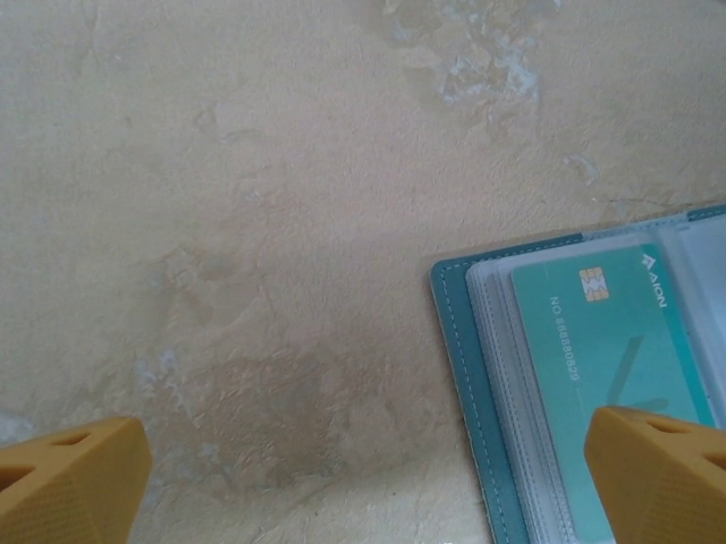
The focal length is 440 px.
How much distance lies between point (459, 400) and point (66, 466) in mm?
113

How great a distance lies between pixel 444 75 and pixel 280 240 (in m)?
0.093

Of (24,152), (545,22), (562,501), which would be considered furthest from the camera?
(545,22)

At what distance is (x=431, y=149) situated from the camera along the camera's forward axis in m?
0.168

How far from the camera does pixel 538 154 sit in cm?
17.0

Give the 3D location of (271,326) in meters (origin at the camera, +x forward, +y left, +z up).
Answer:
(0.151, 0.030, -0.020)

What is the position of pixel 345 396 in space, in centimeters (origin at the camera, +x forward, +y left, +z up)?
(14.8, 0.4, -4.2)

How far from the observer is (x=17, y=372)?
5.59 inches

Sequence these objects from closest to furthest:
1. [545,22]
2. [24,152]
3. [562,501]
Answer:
[562,501]
[24,152]
[545,22]

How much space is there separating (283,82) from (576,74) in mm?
119

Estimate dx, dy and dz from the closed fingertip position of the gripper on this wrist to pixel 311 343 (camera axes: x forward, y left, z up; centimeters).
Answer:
(5.7, 1.7, 0.9)

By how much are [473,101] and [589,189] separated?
56 millimetres

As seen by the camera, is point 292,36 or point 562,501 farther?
point 292,36

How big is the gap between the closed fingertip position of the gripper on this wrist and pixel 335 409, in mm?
55

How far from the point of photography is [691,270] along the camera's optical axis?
154 millimetres

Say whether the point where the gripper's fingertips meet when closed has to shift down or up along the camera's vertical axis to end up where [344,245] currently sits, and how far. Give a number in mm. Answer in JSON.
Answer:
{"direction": "up", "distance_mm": 43}

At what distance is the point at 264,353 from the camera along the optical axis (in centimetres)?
14.9

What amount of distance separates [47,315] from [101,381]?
0.029m

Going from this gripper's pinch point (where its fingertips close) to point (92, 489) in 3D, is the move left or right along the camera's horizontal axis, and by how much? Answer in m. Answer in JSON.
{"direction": "left", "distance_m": 0.049}

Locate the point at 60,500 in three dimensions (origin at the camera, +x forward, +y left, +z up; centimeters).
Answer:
(7.1, 4.9, -3.8)

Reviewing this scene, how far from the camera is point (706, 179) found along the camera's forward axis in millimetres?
173

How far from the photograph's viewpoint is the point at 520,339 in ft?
0.471

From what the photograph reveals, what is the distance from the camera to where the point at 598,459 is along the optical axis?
0.289 ft

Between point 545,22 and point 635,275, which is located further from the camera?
point 545,22

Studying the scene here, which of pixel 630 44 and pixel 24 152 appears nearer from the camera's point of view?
pixel 24 152

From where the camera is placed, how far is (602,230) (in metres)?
0.163

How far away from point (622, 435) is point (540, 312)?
68 mm
